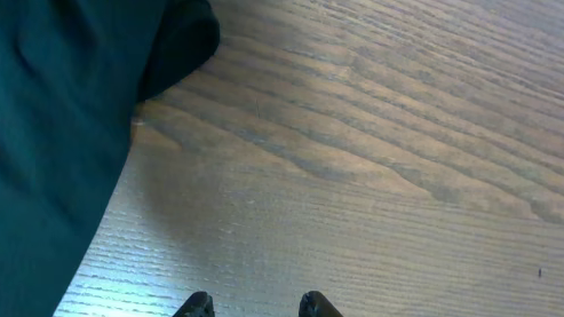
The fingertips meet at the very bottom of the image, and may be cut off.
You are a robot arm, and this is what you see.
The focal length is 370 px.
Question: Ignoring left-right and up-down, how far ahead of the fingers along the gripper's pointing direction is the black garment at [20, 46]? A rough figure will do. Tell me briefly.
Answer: About 4 inches along the axis.

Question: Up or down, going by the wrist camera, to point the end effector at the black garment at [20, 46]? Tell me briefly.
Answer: Go up to aim at the black garment at [20, 46].

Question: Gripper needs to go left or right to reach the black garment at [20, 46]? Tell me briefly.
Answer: Going by the photo, left.

